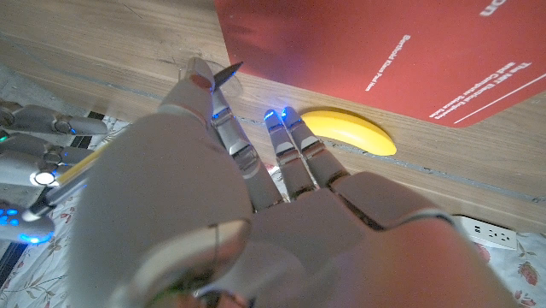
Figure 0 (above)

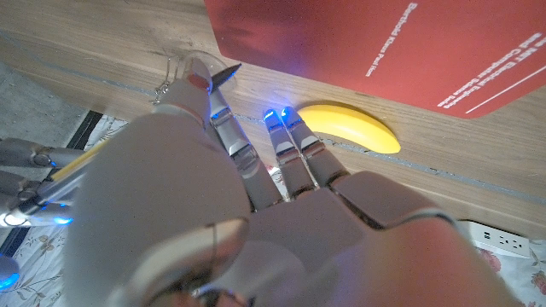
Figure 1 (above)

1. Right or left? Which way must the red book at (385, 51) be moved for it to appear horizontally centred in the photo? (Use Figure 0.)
left
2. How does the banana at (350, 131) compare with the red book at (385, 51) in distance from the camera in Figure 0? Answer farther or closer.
farther
